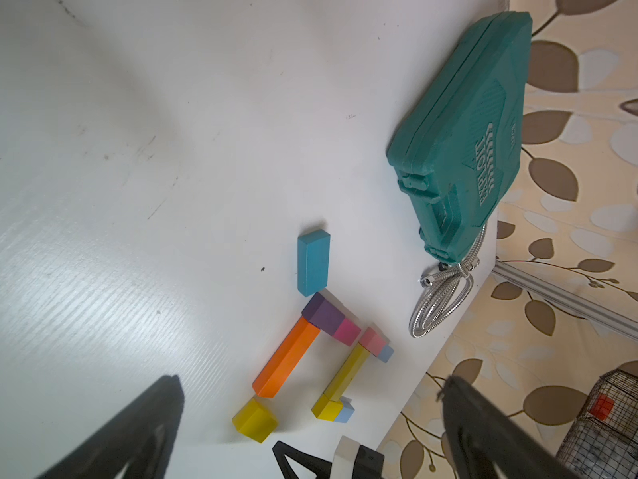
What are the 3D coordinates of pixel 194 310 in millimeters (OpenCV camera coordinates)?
(-98, 52, 207)

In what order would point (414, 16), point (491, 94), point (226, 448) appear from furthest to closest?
point (226, 448), point (491, 94), point (414, 16)

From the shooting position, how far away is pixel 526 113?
0.460 metres

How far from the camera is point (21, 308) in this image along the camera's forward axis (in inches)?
5.40

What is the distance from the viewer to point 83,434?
186 mm

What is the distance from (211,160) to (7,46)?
0.092m

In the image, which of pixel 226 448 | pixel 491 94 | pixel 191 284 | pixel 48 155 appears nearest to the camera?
pixel 48 155

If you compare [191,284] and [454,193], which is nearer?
[191,284]

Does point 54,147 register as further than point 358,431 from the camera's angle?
No

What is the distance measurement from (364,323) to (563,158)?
0.447m

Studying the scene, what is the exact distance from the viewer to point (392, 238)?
0.365 metres

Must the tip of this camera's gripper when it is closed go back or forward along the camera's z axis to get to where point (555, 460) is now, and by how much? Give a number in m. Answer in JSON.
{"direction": "back", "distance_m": 0.032}

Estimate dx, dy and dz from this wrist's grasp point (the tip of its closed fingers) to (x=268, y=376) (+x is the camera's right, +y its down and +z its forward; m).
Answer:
(-0.051, 0.087, 0.188)

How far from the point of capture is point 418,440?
2.586ft

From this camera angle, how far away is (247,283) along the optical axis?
231 millimetres

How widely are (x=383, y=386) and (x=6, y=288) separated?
608mm

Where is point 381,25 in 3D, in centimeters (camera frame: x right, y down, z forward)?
(5.1, -16.4, 21.9)

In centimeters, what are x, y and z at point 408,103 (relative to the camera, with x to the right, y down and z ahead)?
(9.2, -13.1, 27.8)

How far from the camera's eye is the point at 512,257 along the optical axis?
2.669 ft

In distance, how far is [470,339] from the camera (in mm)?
847

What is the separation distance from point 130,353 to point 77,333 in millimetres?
37

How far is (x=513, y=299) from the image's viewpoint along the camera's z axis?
0.844 m

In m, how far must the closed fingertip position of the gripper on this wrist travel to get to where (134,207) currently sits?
0.139

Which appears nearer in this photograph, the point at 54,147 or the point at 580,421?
the point at 54,147

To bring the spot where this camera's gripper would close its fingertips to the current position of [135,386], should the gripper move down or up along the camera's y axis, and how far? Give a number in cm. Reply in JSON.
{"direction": "down", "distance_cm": 5.5}

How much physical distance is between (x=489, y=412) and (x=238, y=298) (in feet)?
0.640

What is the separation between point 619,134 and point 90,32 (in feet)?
2.002
